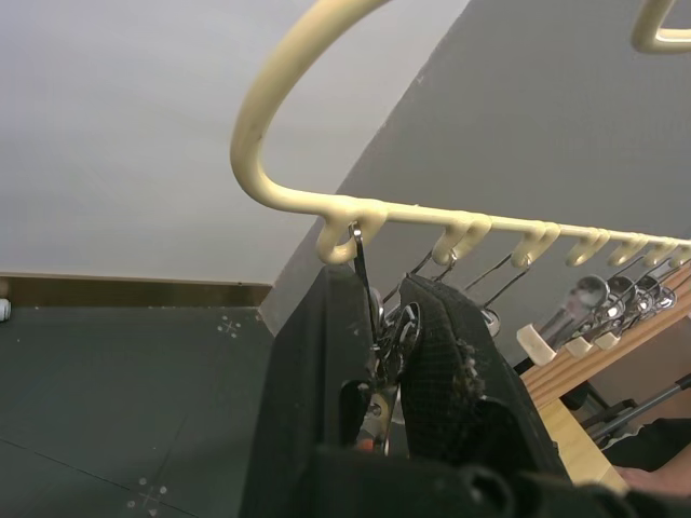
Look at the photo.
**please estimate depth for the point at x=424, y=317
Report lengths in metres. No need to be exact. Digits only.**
0.08

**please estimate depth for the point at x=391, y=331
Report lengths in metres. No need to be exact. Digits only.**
0.09

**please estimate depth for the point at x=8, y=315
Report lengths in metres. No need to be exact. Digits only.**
0.83

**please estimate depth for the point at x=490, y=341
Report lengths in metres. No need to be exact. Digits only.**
0.07

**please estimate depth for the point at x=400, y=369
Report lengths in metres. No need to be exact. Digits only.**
0.08

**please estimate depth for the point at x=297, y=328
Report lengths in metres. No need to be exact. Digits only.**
0.07

